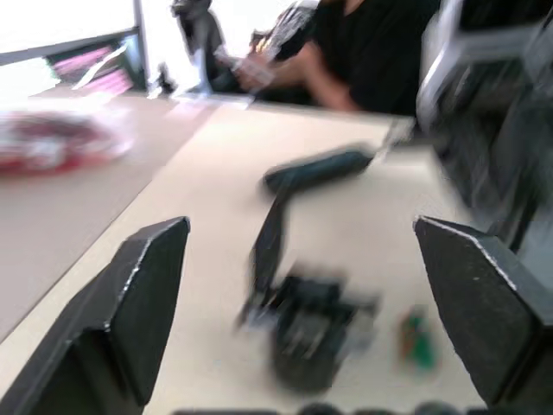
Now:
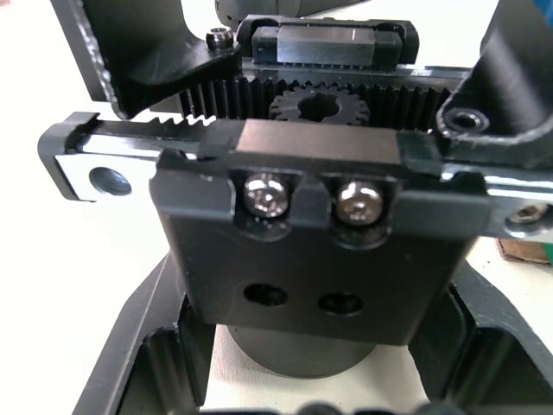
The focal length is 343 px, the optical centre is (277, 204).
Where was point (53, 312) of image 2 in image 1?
[197, 373]
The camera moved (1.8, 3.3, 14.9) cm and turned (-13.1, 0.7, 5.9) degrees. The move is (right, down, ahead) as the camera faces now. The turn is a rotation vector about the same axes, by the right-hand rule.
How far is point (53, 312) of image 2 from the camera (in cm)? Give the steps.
In image 1: (197, 373)
Lens distortion: small
Corrected for the turn = (197, 373) rotated by (13.1, -0.7, -5.9) degrees = (212, 291)
Disparity in x = 212 − 53 = 159 px
Pixels from centre = 212 − 277 = -65 px
Depth = (focal length × move right − pixels from centre × move ahead) / disparity = (343 × 1.8 − (-65) × 14.9) / 159 = (617.4 − (-968.5)) / 159 = 1585.9 / 159 = 10.0 cm
